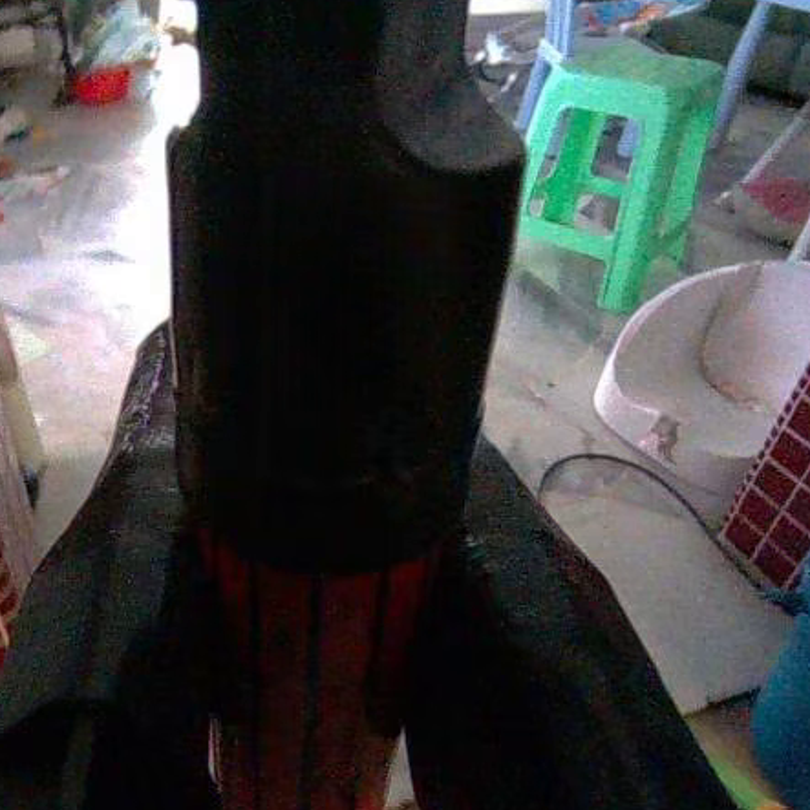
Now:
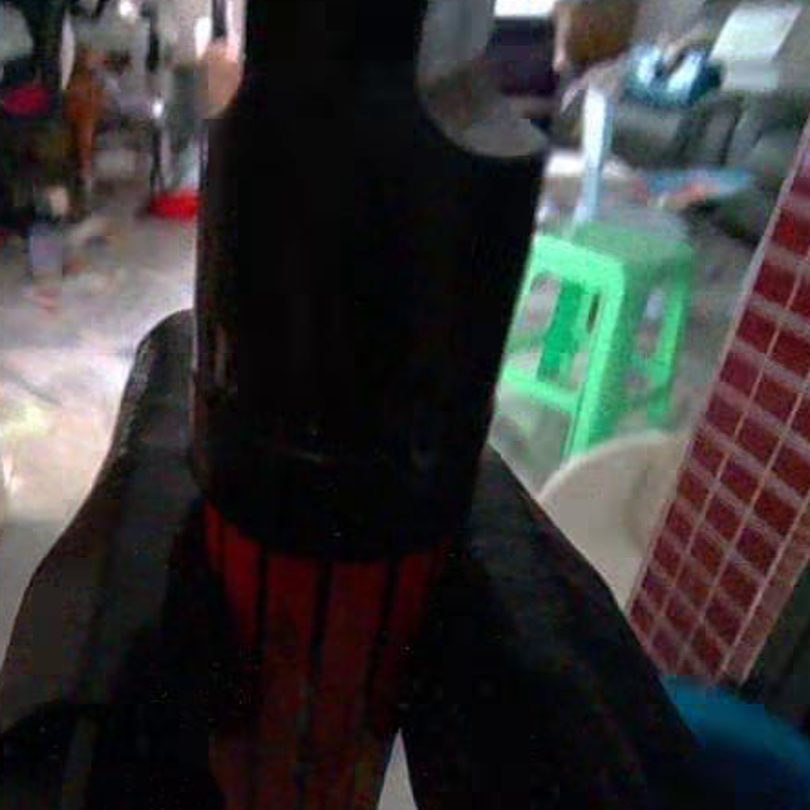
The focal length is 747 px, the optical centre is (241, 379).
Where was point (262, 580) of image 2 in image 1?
on the gripper
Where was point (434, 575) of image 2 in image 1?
on the gripper
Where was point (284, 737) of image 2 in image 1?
on the gripper
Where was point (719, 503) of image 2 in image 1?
out of view
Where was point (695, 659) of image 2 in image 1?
out of view
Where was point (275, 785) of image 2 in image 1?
on the gripper
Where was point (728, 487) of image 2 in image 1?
out of view
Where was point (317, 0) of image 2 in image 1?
on the gripper
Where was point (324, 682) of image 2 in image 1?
on the gripper
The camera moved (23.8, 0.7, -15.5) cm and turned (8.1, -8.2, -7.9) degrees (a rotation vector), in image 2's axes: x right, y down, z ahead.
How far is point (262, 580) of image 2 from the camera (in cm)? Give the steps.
Same point in image 1: it moves with the camera, so can't triangulate
Estimated depth ≈ 6.0 cm
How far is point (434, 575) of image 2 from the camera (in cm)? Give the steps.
Same point in image 1: it moves with the camera, so can't triangulate
Estimated depth ≈ 6.2 cm
